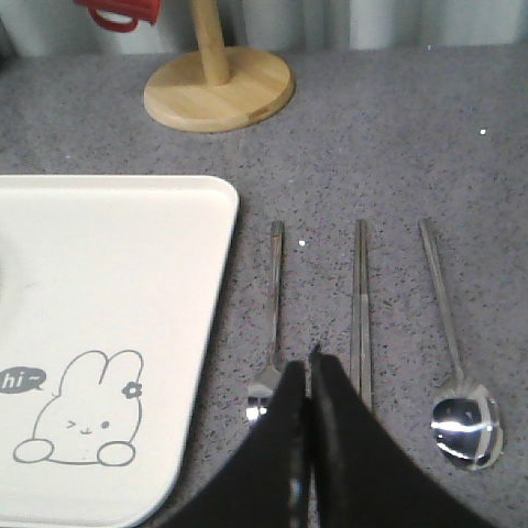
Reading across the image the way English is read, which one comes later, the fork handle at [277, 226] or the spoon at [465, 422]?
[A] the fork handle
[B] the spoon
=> B
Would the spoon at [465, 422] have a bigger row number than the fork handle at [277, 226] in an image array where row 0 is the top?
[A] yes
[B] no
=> A
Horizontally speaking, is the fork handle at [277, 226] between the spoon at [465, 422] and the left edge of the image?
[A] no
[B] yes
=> B
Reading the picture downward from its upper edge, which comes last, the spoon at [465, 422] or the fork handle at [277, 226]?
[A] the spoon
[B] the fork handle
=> A
